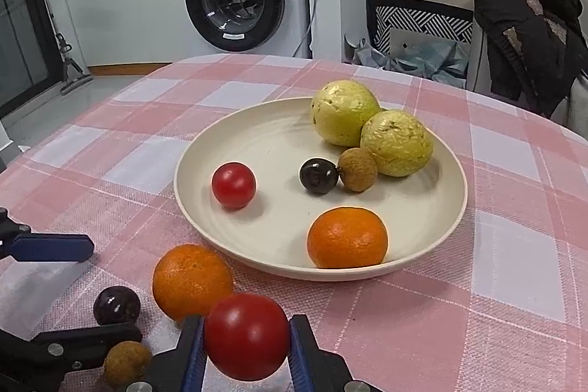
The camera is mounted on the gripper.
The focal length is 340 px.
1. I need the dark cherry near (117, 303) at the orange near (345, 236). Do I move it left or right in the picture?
Right.
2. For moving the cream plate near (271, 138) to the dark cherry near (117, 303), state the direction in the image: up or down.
Down.
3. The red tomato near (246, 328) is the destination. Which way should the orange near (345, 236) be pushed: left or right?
Left.
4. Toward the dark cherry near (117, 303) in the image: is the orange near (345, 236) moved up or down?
Down.
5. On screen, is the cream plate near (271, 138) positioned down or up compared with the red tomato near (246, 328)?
Up.
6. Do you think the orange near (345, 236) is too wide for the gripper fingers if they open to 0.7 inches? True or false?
True.
